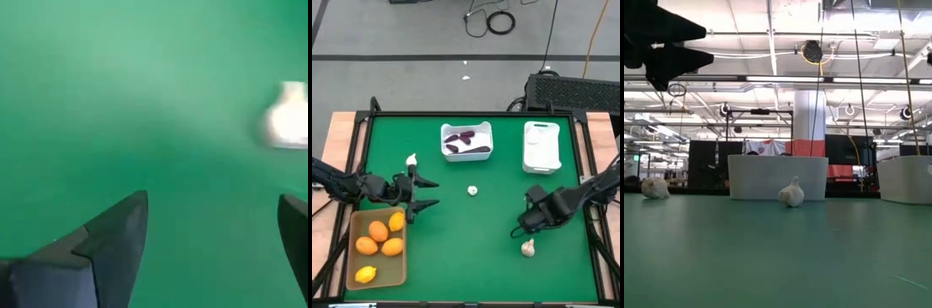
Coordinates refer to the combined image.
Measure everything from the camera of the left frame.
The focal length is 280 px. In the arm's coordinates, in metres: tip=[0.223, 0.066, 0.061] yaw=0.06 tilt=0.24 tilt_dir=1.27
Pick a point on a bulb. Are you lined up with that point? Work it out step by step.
Bulb: pixel (298, 122)
Spot straight below the gripper: (196, 170)
Offset right in the picture ~ 0.056 m
Offset up in the picture ~ 0.030 m
Picture right, in the arm's axes = (cos(yaw), sin(yaw)) = (cos(0.06), sin(0.06)) = (0.998, 0.060)
Picture up, in the arm's axes = (-sin(yaw), cos(yaw)) = (-0.060, 0.998)
Move = offset right * picture right + offset up * picture up = 0.056 * (0.998, 0.060) + 0.030 * (-0.060, 0.998) = (0.054, 0.033) m
Target = tip + move = (0.223, 0.066) + (0.054, 0.033) = (0.277, 0.099) m
Distance to move = sqrt(0.054**2 + 0.033**2) = 0.063 m
Lined up (within 0.02 m)? 0.063 >= 0.02, so no
